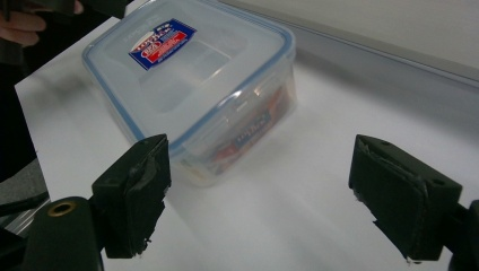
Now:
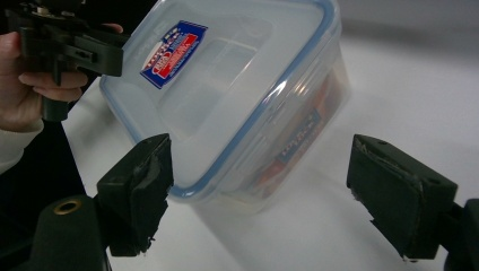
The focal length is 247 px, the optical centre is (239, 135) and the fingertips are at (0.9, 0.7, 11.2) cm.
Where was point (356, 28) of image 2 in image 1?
[308, 58]
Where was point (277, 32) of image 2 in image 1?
[249, 48]
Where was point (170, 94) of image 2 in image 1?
[153, 76]
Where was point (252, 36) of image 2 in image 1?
[229, 47]
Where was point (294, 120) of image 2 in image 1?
[251, 113]
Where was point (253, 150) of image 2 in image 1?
[218, 128]
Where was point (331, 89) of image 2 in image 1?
[282, 98]
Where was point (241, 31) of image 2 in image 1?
[221, 40]
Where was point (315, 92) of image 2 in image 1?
[270, 96]
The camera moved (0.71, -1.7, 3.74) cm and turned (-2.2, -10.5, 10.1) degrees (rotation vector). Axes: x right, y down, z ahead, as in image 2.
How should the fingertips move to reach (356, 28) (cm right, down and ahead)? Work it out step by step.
Same point in image 1: (308, 58)
Lens distortion: small
Without the rotation = (308, 58) rotated by (2.2, 10.5, -10.1) degrees = (344, 26)
Shift in x = 344 − 356 = -12 px
Pixels from centre = 344 − 239 = 105 px
Depth = (focal length × move right − pixels from centre × move ahead) / shift = (247 × 0.71 − 105 × 3.74) / (-12) = (175.37 − 392.7) / (-12) = -217.33 / (-12) = 18.1 cm
Right of the camera ≈ 8.8 cm
Down from the camera ≈ -7.9 cm
Offset = (right, down, depth) − fingertips = (8.8, -7.9, 18.1) − (0.9, 0.7, 11.2) = (7.9, -8.6, 6.9) cm
If I closed now, would that point be between the fingertips? no
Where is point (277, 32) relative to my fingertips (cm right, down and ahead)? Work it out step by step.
Same point in image 1: (249, 48)
Lens distortion: small
Without the rotation = (249, 48) rotated by (2.2, 10.5, -10.1) degrees = (278, 31)
Shift in x = 278 − 277 = 1 px, too small to triangulate
Estimated depth ≈ 12.4 cm
Right of the camera = (x − centre x) × depth / focal length = (277 − 239) × 12.4 / 247 = 1.9 cm
Down from the camera = (y − centre y) × depth / focal length = (32 − 135) × 12.4 / 247 = -5.2 cm
Offset = (right, down, depth) − fingertips = (1.9, -5.2, 12.4) − (0.9, 0.7, 11.2) = (1.0, -5.9, 1.2) cm
If I closed now, would that point be between the fingertips? no
